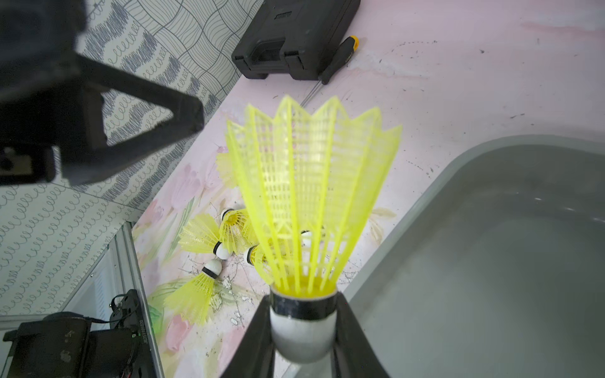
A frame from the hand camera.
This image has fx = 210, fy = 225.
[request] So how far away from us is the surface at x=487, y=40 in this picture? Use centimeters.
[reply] The camera is 26.7 cm from the surface at x=487, y=40.
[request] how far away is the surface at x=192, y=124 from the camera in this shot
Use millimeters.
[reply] About 113 mm from the camera.
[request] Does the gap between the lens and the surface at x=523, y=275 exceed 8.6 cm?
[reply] Yes.
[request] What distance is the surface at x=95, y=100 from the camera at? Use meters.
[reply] It's roughly 0.116 m from the lens.
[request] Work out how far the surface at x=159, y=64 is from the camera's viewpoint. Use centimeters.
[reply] Looks like 47.3 cm.
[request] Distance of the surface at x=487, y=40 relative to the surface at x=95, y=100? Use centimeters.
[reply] My estimate is 40.2 cm.
